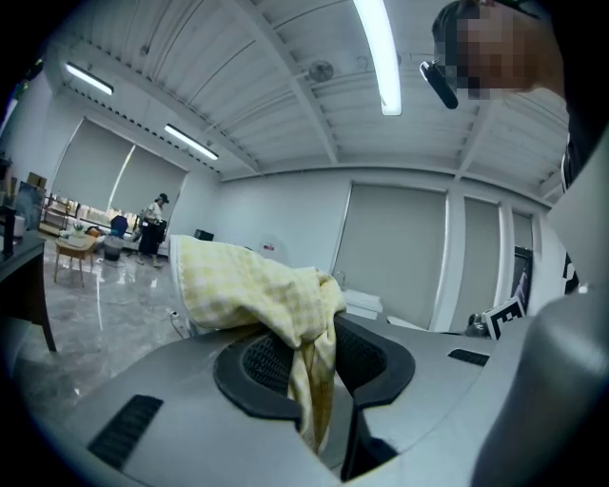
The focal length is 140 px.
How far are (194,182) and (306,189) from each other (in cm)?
322.3

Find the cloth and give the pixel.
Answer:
(242, 284)

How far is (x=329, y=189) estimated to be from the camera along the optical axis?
7.662 ft

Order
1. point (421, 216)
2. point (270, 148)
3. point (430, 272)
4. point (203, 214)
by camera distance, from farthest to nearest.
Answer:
point (203, 214) > point (270, 148) > point (421, 216) > point (430, 272)

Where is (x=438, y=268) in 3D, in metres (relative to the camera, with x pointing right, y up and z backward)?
(1.763, -0.348, -1.580)

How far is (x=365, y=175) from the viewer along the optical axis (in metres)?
2.126

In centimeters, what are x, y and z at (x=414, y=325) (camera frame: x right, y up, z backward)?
(133.3, -105.0, -145.1)

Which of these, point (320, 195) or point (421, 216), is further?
point (320, 195)

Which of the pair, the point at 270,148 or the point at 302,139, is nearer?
the point at 302,139

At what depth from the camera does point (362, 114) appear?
1341 millimetres

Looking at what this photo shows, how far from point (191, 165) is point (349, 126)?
396.7 centimetres

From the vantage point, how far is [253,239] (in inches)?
110.50

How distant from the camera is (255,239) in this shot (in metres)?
2.781

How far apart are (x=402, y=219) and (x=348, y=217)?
80.9 cm

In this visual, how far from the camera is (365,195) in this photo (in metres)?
2.196

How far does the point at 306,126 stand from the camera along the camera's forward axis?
174.5 cm

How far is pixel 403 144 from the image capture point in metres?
1.538

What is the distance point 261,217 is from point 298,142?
1580mm
